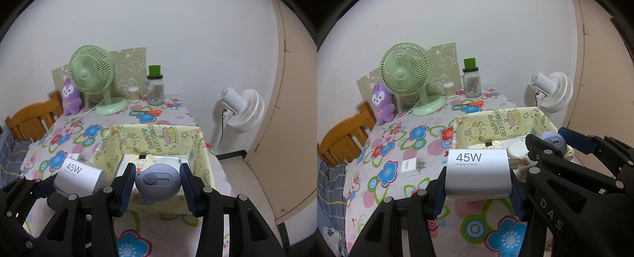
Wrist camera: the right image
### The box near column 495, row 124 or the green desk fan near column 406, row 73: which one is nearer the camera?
box

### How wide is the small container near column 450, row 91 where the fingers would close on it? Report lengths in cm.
6.0

